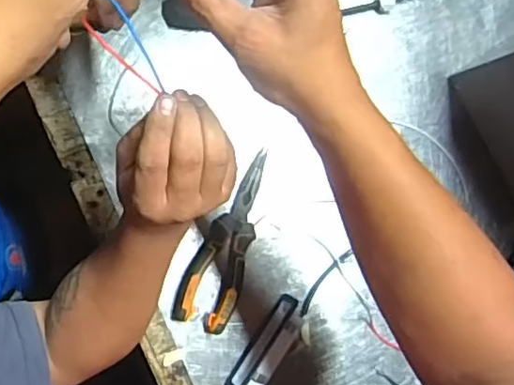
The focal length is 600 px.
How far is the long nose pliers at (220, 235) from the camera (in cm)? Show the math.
Edge pixels: (265, 150), (204, 325)
True span across the line of sight ≈ 19.8 cm
Apparent span = √((265 - 204)² + (325 - 150)²) = 185 px
Depth = focal length · true span / apparent span = 600 · 19.8 / 185 = 64.2 cm
